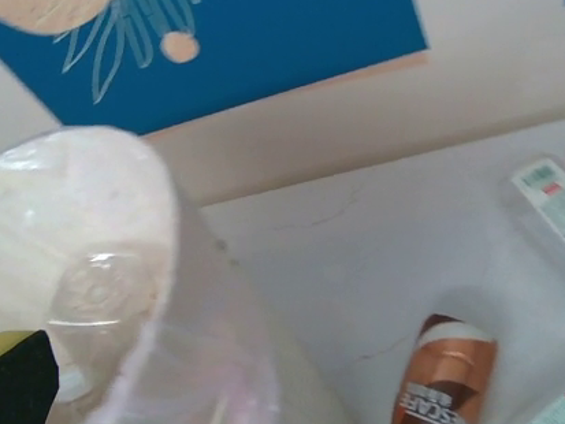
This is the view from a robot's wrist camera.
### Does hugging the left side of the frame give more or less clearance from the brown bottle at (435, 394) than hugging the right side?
More

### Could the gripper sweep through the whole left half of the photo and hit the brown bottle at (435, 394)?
No

